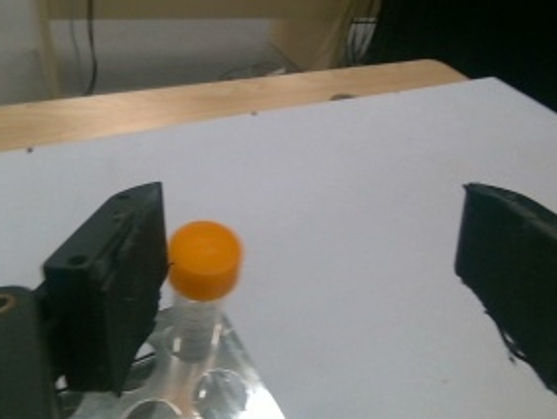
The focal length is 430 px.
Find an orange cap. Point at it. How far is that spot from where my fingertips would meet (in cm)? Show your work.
Where the fingertips would meet: at (306, 211), depth ≈ 11.2 cm
Orange cap: at (202, 261), depth ≈ 11.5 cm
Forward = object depth - fingertip depth = 11.5 - 11.2 = 0.3 cm
Right of the fingertips ≈ -2.7 cm
Down from the fingertips ≈ 1.4 cm
Total distance = √(forward² + right² + down²) = √(0.3² + (-2.7)² + 1.4²) = 3.1 cm
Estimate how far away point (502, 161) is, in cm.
43.8
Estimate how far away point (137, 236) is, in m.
0.079
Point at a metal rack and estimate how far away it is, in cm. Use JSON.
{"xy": [214, 404], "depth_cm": 13.8}
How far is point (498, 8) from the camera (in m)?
1.215
